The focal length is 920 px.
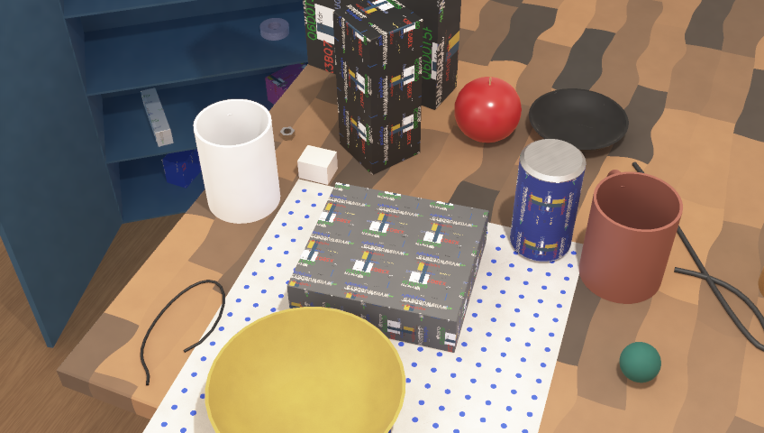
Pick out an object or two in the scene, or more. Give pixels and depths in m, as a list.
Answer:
- bowl [578, 118]: 1.159 m
- can [547, 199]: 0.921 m

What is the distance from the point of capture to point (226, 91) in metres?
2.403

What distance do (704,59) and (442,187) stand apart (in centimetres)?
44.6

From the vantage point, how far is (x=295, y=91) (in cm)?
121.3

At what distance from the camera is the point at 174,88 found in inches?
95.05

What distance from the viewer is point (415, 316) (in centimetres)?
87.9

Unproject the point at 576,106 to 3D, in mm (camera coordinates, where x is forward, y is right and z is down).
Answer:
(1170, 247, -139)

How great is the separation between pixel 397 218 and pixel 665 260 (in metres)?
0.274

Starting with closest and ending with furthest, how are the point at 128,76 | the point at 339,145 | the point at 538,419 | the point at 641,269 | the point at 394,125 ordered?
the point at 538,419
the point at 641,269
the point at 394,125
the point at 339,145
the point at 128,76

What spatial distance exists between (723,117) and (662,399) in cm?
45.5

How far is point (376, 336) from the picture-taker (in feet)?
2.833

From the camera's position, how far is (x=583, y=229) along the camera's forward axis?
40.27 inches

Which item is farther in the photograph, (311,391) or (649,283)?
(649,283)

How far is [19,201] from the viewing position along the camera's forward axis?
72.62 inches

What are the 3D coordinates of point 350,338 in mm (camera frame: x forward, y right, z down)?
(880, -30, 117)

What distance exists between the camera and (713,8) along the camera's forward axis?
1348mm

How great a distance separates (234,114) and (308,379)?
32.3 cm

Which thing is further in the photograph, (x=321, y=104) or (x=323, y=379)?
(x=321, y=104)
